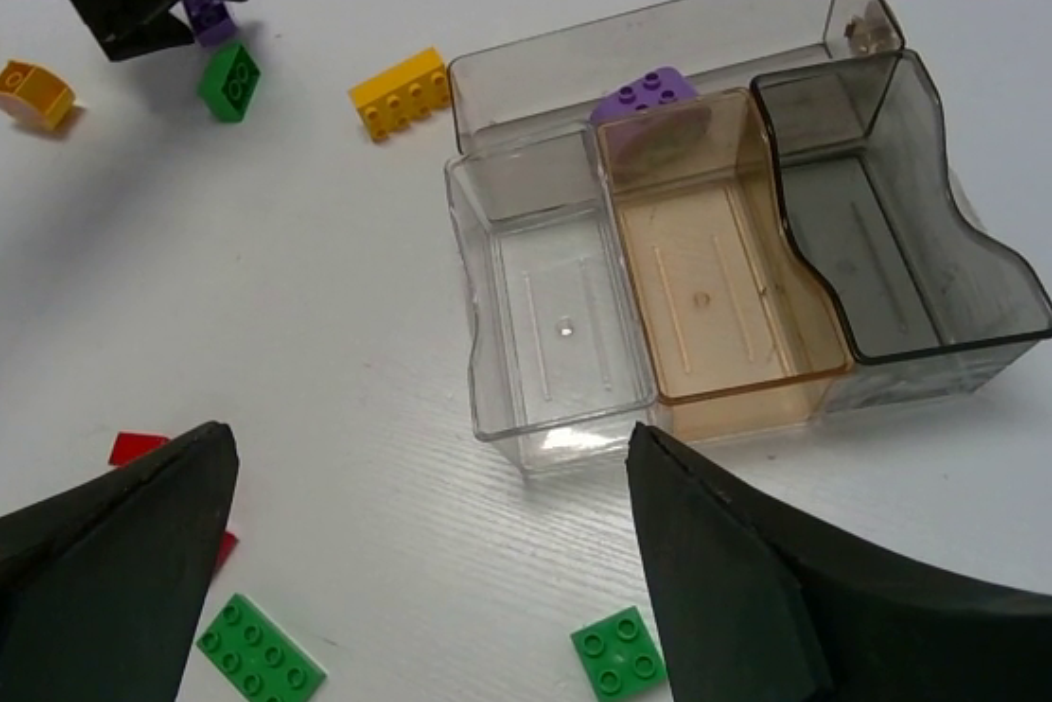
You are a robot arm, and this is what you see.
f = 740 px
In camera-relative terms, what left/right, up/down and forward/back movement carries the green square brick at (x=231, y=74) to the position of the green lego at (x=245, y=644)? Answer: Right: 5.7 cm, down: 34.6 cm and back: 16.0 cm.
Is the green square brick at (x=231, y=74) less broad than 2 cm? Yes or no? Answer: No.
